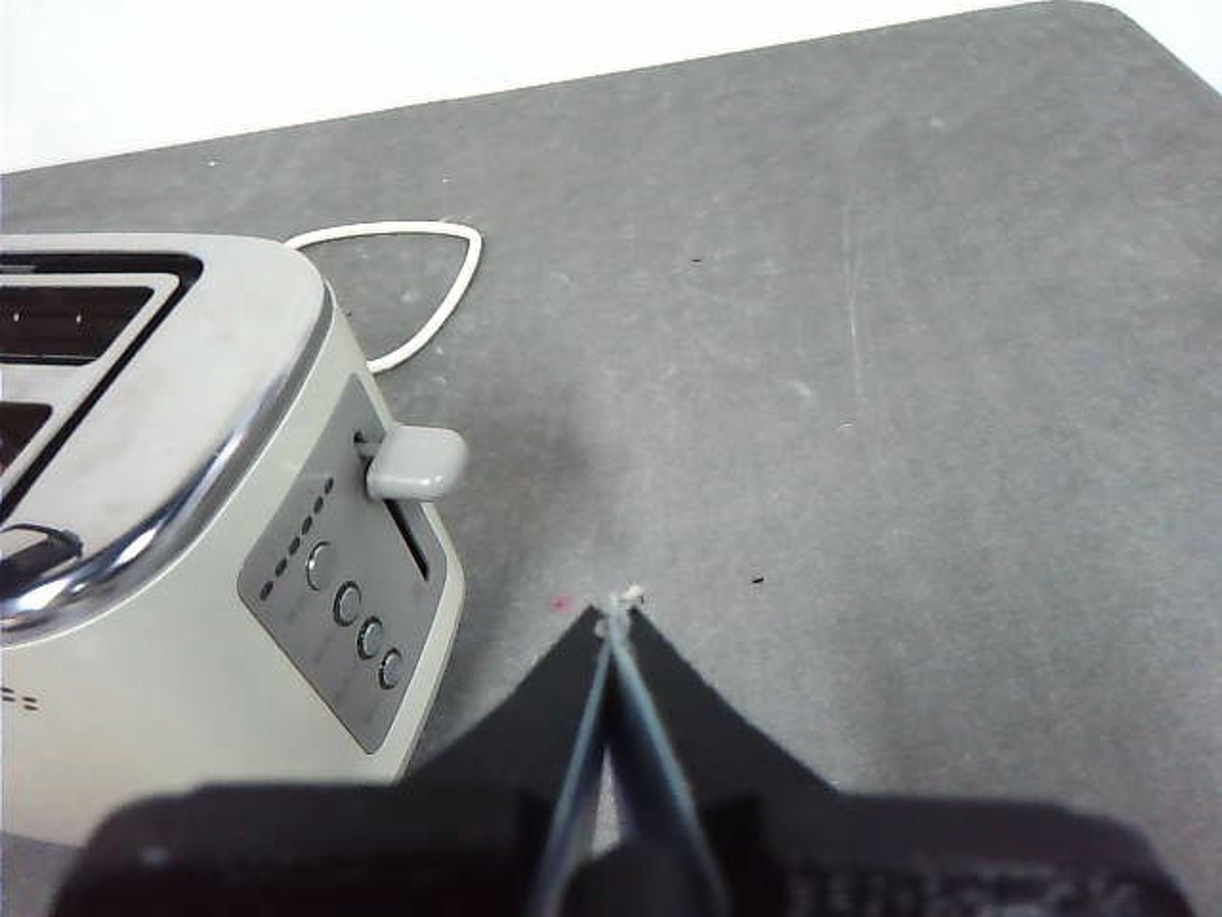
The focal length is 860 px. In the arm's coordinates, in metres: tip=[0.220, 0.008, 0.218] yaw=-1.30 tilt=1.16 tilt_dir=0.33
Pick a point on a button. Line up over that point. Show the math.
Button: pixel (348, 604)
Where the gripper would land: below the picture
Error right in the picture ≈ -0.102 m
Error up in the picture ≈ 0.082 m
Picture right, in the arm's axes = (cos(yaw), sin(yaw)) = (cos(-1.30), sin(-1.30)) = (0.267, -0.964)
Picture up, in the arm's axes = (-sin(yaw), cos(yaw)) = (0.964, 0.267)
Move = error right * picture right + error up * picture up = -0.102 * (0.267, -0.964) + 0.082 * (0.964, 0.267) = (0.052, 0.120) m
Target = tip + move = (0.220, 0.008) + (0.052, 0.120) = (0.272, 0.128) m
Distance to move = sqrt(0.052^2 + 0.120^2) = 0.131 m
Already lined up (within 0.02 m)? 0.131 >= 0.02, so no
